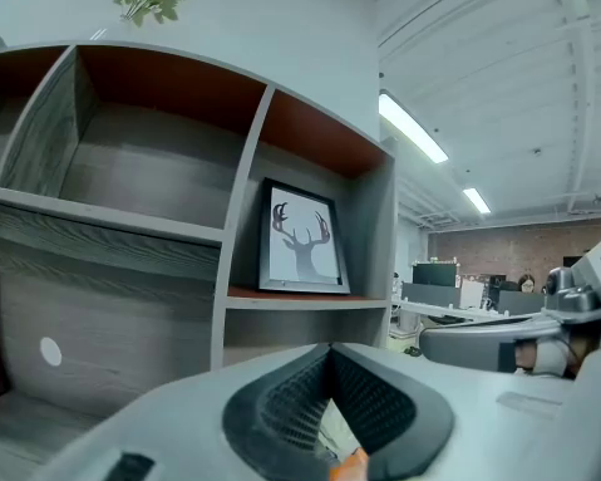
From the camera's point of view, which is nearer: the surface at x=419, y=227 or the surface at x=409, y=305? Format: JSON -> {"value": "surface at x=409, y=305"}
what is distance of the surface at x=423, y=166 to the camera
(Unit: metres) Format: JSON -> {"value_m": 2.50}
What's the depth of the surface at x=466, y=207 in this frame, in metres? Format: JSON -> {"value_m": 3.22}
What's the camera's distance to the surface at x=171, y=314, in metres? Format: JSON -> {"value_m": 0.26}
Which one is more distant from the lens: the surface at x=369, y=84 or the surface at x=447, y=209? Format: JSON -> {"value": "surface at x=447, y=209"}
